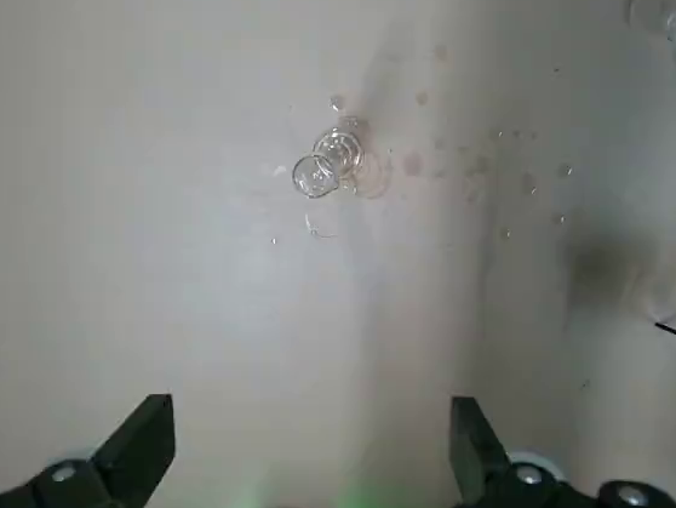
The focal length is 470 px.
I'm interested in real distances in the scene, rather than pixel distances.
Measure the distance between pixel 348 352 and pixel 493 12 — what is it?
439 mm

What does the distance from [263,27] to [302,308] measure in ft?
1.11

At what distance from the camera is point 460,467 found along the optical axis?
5.23 inches

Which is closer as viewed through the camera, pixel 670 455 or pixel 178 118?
pixel 178 118

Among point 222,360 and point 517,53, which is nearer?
point 517,53

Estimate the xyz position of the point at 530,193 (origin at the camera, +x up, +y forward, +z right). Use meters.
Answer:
(0.072, 0.555, 0.228)

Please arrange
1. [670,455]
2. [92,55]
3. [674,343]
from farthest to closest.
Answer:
[670,455], [674,343], [92,55]

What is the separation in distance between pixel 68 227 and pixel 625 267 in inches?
27.66

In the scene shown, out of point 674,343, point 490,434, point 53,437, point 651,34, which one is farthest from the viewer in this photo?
point 53,437

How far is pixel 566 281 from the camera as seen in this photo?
22.88 inches

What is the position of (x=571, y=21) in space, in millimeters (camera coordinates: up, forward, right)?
(253, 503, 253)

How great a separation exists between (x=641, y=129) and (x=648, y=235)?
0.13 metres

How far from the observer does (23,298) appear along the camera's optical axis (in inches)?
24.94

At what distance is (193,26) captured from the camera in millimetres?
528

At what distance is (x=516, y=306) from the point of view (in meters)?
0.59

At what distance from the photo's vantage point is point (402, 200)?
566 mm

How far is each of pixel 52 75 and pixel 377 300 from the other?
47.6 centimetres

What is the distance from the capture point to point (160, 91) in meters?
0.55

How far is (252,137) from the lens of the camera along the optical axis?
55.7cm

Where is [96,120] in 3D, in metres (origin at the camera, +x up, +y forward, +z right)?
(0.161, 0.563, -0.291)

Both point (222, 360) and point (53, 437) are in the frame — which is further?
point (53, 437)

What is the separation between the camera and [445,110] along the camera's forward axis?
536 millimetres

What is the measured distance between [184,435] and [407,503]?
1.110 feet
